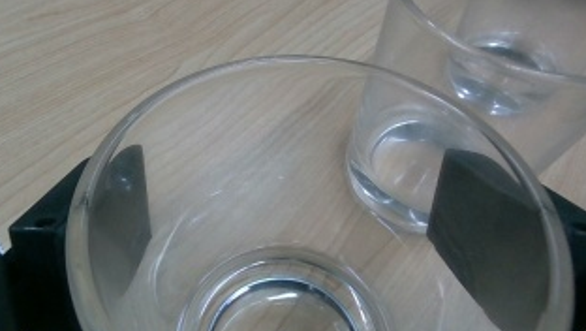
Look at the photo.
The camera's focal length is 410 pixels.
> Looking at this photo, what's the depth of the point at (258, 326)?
Roughly 12.0 cm.
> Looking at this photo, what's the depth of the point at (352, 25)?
Roughly 25.6 cm.
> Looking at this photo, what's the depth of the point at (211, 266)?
Roughly 13.2 cm.
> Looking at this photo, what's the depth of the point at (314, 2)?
Roughly 26.6 cm.
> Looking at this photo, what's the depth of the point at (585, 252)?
Roughly 7.3 cm.
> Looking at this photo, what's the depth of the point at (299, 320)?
Roughly 12.4 cm.
